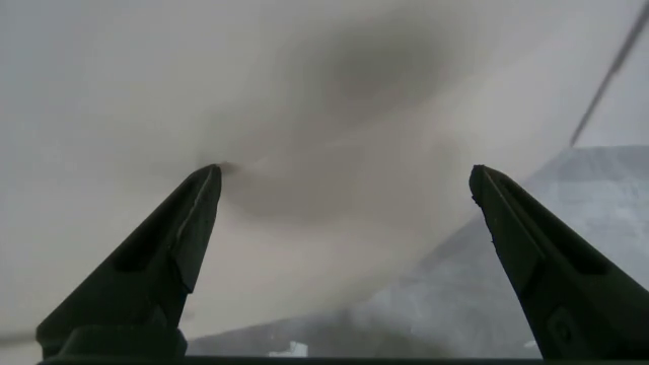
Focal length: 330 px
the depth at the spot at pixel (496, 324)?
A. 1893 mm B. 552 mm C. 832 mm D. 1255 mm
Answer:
B
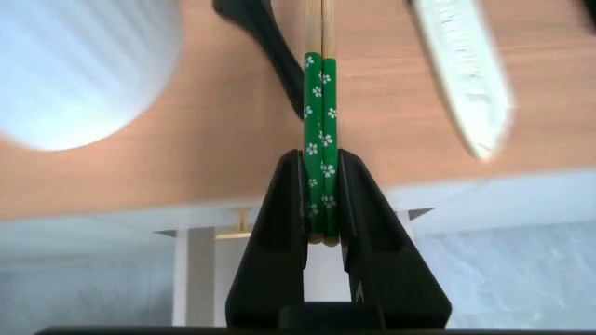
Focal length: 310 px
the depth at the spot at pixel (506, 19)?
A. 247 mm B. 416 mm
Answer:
A
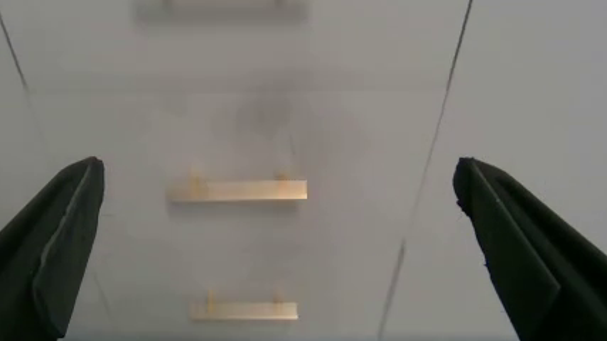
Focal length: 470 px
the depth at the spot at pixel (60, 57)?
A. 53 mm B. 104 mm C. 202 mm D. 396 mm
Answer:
D
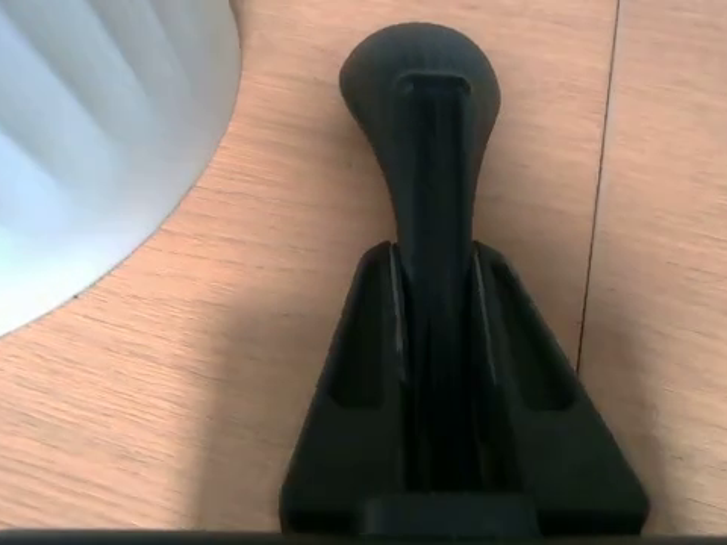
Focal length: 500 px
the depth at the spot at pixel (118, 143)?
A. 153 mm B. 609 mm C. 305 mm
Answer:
A
